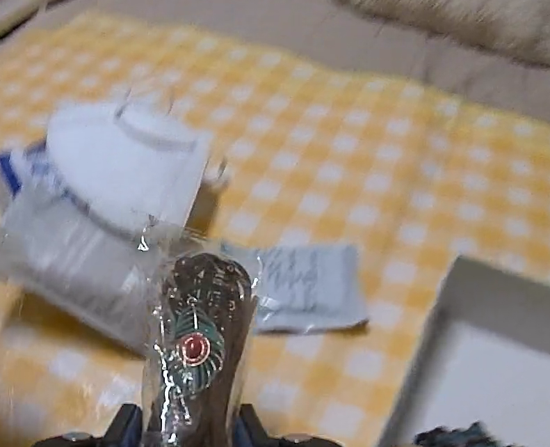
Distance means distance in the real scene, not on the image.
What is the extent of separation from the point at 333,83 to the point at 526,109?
0.673ft

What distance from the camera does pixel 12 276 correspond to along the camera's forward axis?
269 mm

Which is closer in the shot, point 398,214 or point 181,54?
point 398,214

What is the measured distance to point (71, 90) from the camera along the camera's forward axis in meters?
0.495

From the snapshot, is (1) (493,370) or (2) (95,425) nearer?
(2) (95,425)

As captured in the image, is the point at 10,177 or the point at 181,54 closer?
the point at 10,177

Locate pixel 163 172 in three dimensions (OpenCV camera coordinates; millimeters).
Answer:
(-74, -35, 341)

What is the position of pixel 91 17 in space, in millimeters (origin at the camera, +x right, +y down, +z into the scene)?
(-233, -283, 624)

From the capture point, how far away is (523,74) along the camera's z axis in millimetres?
546

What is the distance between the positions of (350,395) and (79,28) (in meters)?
0.558

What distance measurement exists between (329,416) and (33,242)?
19.6 cm

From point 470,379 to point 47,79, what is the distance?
497mm

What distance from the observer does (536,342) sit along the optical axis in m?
0.280

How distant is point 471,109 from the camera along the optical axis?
484 mm

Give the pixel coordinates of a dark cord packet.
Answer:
[197, 361]

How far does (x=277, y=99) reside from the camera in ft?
1.614

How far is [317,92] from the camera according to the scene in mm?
499

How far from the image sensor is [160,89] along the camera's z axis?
0.500m
